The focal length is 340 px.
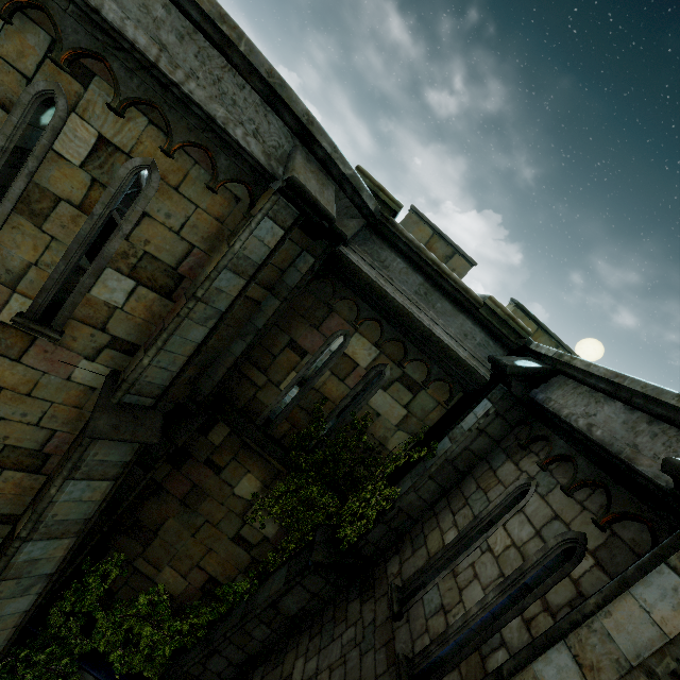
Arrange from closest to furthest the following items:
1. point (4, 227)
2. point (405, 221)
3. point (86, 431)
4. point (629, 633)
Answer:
point (629, 633), point (4, 227), point (86, 431), point (405, 221)

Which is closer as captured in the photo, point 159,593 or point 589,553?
point 589,553

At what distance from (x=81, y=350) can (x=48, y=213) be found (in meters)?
1.81

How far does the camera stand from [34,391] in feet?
15.5

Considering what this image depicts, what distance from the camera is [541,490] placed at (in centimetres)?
415

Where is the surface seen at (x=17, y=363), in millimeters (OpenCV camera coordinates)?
(-4253, 315, 4484)

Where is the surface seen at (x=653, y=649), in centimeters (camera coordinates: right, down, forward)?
(196, 194, 212)

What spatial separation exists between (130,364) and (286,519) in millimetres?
4181

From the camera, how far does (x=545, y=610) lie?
3.21 m

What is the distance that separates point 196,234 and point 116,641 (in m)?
8.51

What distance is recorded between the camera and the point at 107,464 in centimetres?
524

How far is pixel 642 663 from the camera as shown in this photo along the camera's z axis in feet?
6.89

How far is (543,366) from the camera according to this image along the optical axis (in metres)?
5.12

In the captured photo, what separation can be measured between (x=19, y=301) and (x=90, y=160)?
1.96 m

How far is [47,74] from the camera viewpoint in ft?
11.4

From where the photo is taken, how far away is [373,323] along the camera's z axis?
20.3 ft

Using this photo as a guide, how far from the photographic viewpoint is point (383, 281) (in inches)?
230

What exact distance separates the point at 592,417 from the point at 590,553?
149cm

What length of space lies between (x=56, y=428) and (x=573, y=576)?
677 cm

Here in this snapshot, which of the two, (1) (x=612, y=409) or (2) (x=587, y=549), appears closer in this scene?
(2) (x=587, y=549)

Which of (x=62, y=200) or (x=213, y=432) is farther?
(x=213, y=432)

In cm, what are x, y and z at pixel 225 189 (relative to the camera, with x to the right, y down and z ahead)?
(-148, -195, 440)

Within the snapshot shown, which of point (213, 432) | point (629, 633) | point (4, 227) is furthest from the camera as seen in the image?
point (213, 432)
